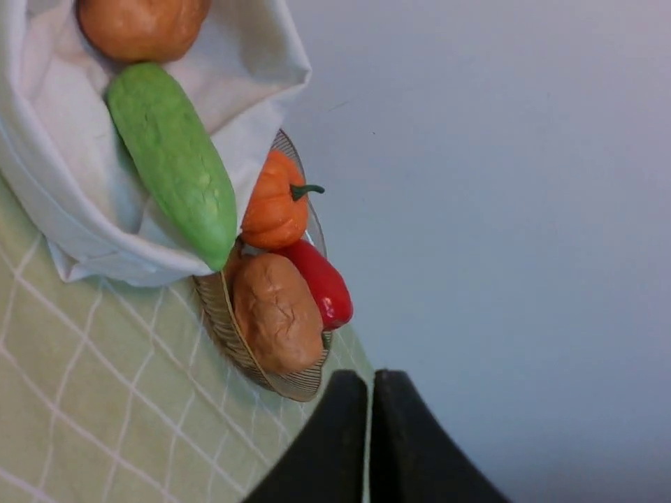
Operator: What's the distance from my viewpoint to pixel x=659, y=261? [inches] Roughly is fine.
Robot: Depth: 28 in.
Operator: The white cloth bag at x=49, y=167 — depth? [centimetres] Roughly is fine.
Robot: The camera is 26 cm from the white cloth bag at x=49, y=167.
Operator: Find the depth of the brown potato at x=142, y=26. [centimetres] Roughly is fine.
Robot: 35 cm or so.
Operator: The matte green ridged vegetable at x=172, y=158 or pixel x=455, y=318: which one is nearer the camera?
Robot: The matte green ridged vegetable at x=172, y=158, it seems.
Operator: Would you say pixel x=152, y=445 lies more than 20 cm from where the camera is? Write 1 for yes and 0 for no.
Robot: 1
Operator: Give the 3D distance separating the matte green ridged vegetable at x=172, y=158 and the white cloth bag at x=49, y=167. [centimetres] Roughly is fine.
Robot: Close to 8 cm.
